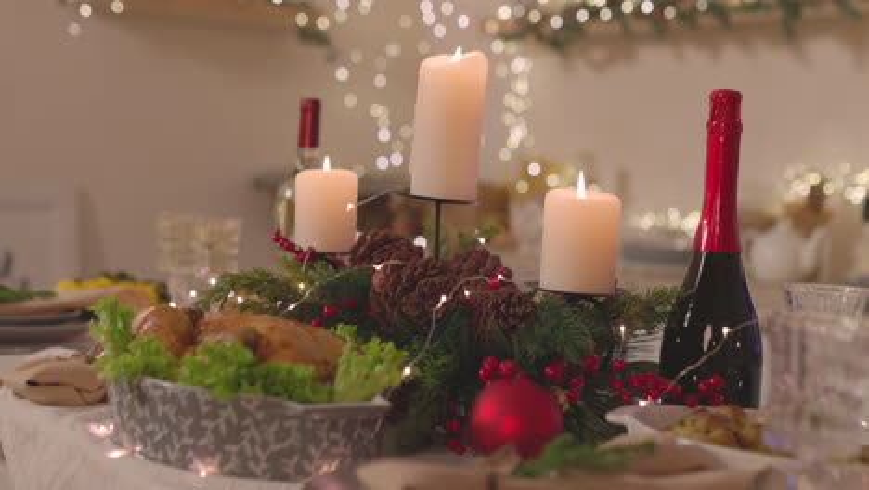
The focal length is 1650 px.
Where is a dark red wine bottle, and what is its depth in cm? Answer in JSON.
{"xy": [717, 281], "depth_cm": 166.9}
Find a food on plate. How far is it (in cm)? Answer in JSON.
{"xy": [244, 355], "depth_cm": 134.6}
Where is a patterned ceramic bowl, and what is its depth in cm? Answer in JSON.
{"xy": [244, 431], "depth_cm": 136.2}
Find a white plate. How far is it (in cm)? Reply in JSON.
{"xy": [673, 416], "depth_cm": 141.3}
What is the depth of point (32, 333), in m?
2.06
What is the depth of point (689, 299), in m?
1.68
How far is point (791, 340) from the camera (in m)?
1.24
